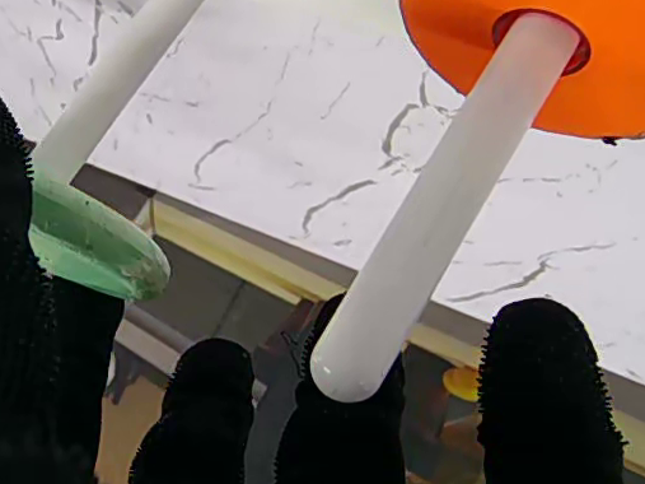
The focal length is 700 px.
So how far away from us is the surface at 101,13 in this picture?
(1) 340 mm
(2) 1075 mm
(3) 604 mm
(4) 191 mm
1
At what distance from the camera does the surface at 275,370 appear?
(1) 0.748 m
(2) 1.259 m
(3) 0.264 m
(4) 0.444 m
1
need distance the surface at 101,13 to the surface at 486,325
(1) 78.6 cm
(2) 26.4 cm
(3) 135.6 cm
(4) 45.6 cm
4
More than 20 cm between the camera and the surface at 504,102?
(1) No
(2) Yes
1
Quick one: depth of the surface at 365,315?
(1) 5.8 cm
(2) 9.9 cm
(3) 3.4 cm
2
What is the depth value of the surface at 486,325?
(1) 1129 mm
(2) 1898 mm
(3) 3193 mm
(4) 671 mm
4
